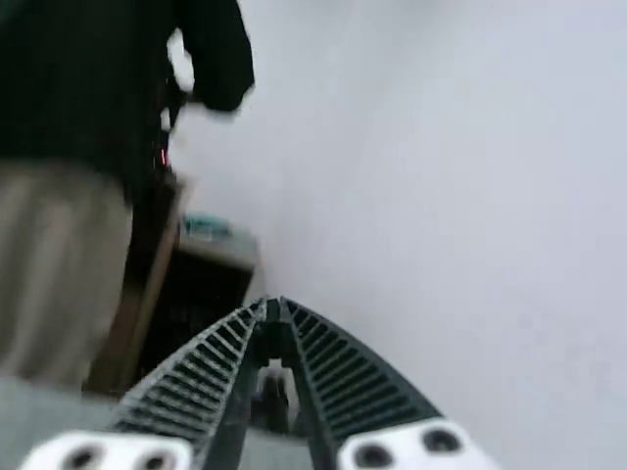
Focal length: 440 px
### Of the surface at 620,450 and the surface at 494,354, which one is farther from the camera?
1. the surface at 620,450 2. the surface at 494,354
2. the surface at 494,354

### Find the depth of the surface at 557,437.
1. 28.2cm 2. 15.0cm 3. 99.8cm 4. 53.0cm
4. 53.0cm

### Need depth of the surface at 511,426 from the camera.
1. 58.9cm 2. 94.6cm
1. 58.9cm

